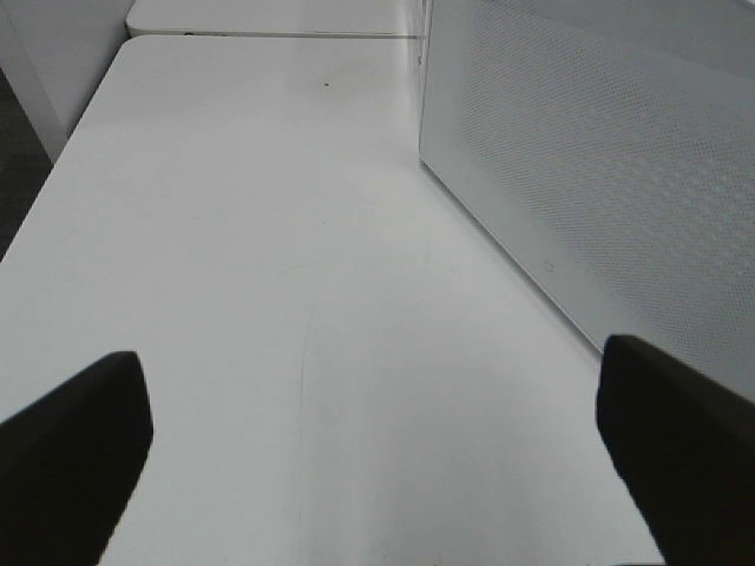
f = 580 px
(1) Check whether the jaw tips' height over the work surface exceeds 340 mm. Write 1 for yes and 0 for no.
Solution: 0
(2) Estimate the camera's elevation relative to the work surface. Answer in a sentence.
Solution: The camera is at 360 mm.
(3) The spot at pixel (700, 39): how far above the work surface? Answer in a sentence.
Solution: Its height is 229 mm.
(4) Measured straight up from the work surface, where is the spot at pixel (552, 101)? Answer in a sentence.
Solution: Its height is 153 mm.
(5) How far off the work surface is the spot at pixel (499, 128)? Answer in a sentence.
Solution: It's 107 mm up.
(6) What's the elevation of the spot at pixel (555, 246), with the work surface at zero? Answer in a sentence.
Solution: It's 55 mm up.
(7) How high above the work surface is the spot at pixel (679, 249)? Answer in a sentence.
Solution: Its height is 128 mm.
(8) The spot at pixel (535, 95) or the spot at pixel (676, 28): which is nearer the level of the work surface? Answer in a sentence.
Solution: The spot at pixel (535, 95) is lower.
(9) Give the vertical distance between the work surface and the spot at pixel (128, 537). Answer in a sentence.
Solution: It's 0 mm up.
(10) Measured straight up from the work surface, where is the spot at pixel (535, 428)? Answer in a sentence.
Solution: It's 0 mm up.
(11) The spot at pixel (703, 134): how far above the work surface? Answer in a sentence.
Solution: It's 191 mm up.
